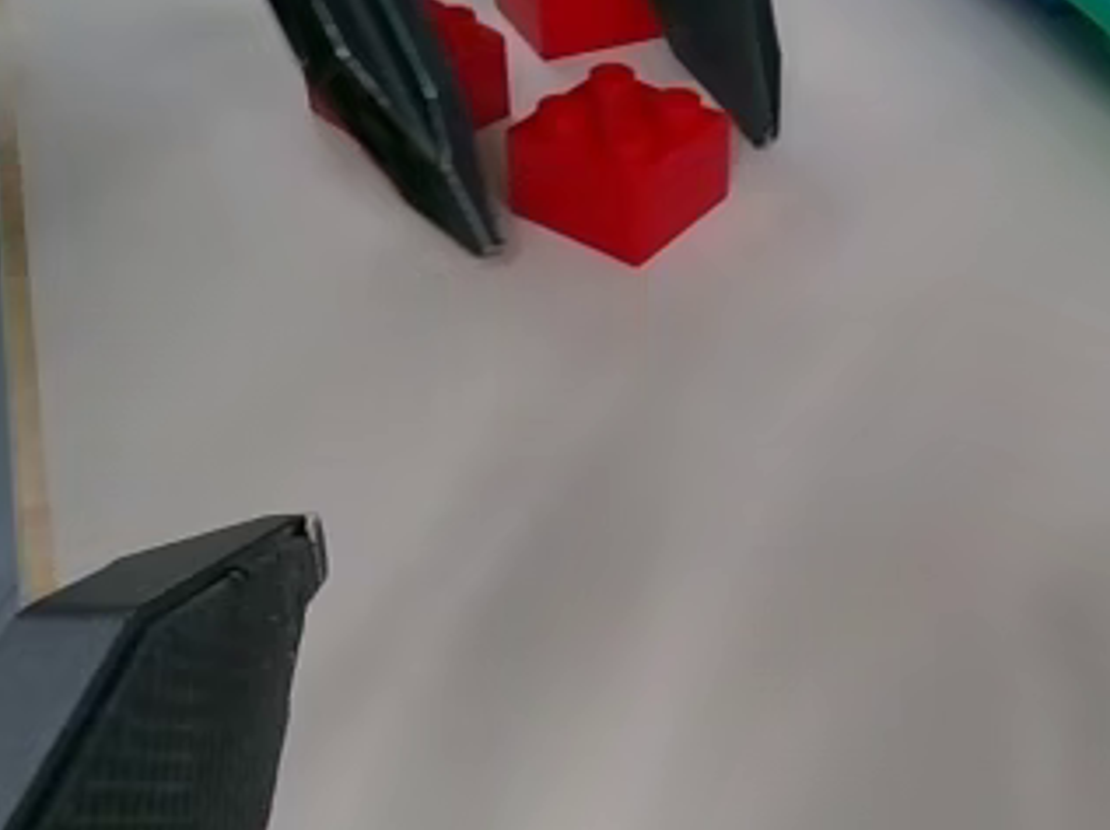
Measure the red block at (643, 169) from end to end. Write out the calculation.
Physical span ≈ 4.0 cm
Edges: (523, 119), (720, 202)
Apparent span = √((720 − 523)² + (202 − 119)²) = 214 px
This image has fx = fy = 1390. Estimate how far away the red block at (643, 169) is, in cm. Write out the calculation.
Distance from the camera = focal length × physical span / apparent span = 1390 × 4.0 / 214 = 26.0 cm
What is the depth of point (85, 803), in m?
0.063
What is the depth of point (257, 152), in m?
0.273
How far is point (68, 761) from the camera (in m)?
0.062
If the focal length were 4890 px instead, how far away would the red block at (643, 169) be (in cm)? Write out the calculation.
Distance from the camera = focal length × physical span / apparent span = 4890 × 4.0 / 214 = 91.4 cm
